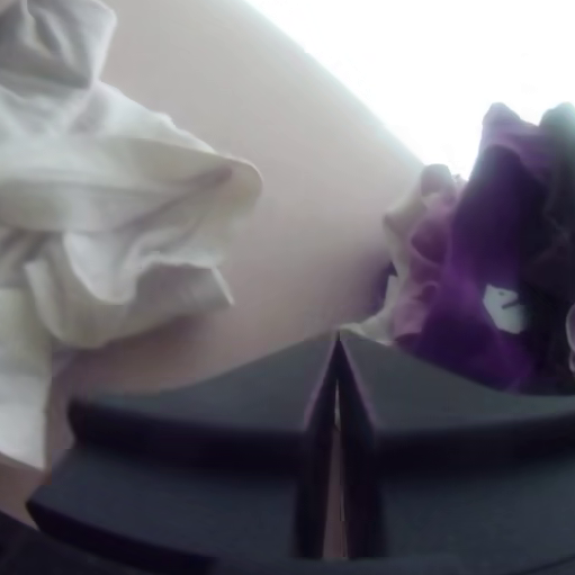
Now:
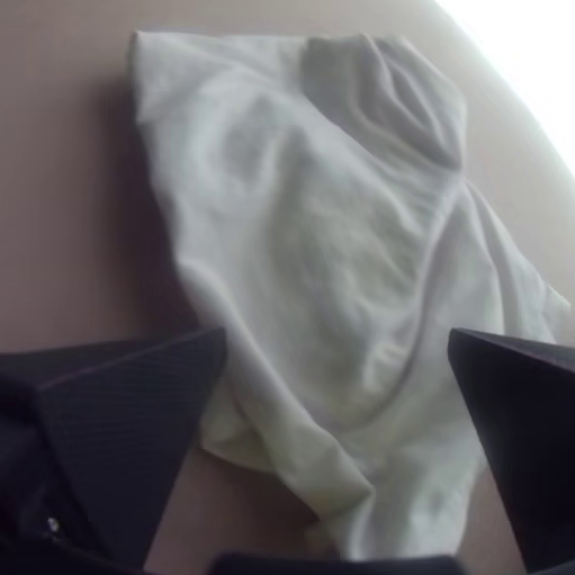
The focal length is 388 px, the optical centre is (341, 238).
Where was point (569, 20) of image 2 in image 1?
out of view
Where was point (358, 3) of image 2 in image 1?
out of view
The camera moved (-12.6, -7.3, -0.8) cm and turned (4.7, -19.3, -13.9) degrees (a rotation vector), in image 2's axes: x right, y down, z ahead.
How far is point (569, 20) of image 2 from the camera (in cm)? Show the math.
Same point in image 1: out of view, so can't triangulate
Depth ≈ 41.7 cm
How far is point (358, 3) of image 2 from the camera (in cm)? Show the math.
Same point in image 1: out of view, so can't triangulate
Depth ≈ 34.3 cm
